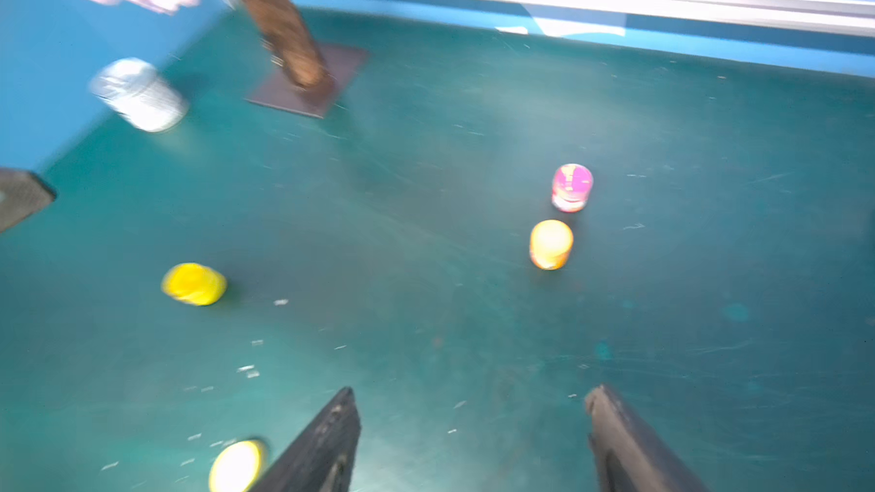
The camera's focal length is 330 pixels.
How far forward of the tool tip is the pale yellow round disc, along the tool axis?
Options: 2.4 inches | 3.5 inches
3.5 inches
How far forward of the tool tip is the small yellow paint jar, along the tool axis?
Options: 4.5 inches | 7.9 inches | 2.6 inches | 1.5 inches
7.9 inches
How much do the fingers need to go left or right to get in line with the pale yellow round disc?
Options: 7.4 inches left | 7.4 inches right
7.4 inches left
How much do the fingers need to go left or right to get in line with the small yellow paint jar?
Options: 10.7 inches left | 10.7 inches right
10.7 inches left
